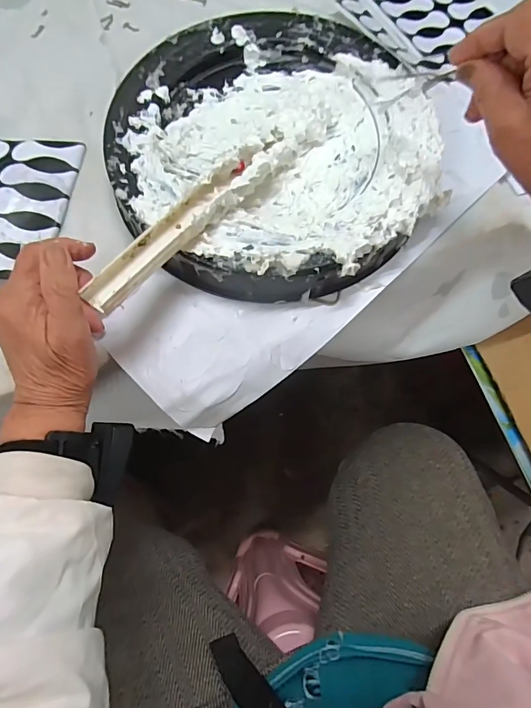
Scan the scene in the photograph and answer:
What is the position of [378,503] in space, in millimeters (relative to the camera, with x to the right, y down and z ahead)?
(122, 161, 460)

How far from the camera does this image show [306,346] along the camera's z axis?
35.1cm

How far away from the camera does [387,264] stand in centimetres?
36.6

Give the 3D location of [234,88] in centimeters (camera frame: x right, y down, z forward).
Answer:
(-2.8, -24.4, 39.2)

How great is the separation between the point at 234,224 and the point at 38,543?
245 mm

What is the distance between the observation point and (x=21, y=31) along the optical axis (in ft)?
1.48

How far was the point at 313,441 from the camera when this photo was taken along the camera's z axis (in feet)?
3.34

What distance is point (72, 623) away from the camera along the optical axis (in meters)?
0.24

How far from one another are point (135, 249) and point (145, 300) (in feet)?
0.20

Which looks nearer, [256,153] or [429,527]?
[256,153]

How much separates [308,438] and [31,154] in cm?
80.0

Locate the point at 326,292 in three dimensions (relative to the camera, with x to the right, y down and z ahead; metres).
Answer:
(0.050, -0.050, 0.348)

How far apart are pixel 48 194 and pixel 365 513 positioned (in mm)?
444

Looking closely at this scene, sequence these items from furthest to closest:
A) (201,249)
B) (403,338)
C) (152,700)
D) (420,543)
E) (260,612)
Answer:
(260,612)
(403,338)
(420,543)
(152,700)
(201,249)

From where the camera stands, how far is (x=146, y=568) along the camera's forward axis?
45.8 cm

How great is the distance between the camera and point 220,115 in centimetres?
38.3

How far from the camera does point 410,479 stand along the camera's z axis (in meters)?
0.46

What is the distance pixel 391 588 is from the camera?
402 millimetres

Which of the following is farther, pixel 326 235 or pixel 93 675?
pixel 326 235

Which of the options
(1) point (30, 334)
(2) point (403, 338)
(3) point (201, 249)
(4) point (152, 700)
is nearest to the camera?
(1) point (30, 334)

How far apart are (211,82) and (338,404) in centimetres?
77.2

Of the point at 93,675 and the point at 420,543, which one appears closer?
the point at 93,675

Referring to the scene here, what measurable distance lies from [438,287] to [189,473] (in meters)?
0.66
